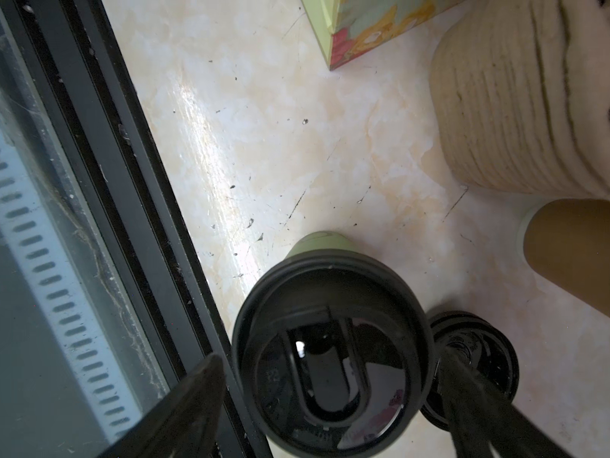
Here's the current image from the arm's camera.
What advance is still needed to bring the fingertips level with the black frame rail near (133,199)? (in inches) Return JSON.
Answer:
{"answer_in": 5.1}
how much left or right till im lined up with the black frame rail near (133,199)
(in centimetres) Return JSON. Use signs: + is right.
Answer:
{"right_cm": -16.2}
